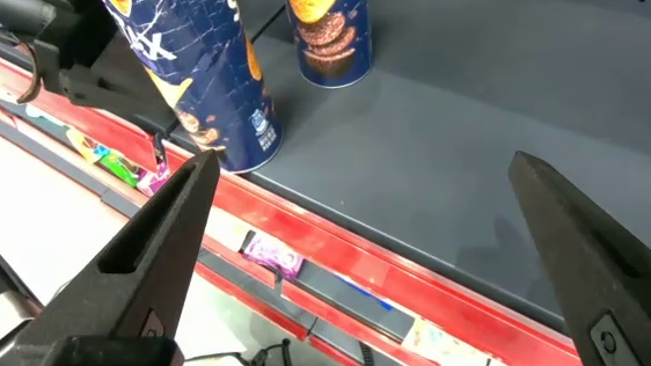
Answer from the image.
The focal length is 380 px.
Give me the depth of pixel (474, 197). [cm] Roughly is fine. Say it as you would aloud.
Twenty-five centimetres.

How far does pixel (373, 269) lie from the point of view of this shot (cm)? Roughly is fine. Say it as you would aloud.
Twenty-five centimetres.

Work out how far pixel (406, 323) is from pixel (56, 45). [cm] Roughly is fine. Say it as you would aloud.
Fifty-seven centimetres.

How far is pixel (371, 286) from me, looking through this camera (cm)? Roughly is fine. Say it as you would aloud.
Twenty-five centimetres.

